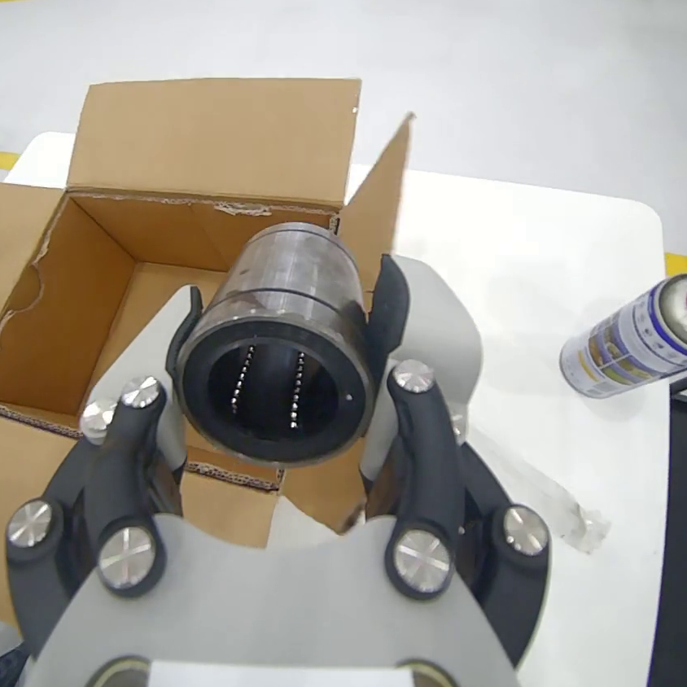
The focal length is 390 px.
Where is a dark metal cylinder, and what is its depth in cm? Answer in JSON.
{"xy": [273, 379], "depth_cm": 11.2}
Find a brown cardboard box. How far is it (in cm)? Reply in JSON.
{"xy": [45, 281], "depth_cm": 40.6}
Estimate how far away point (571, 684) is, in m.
0.292
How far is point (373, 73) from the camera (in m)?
1.620
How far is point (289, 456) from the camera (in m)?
0.106
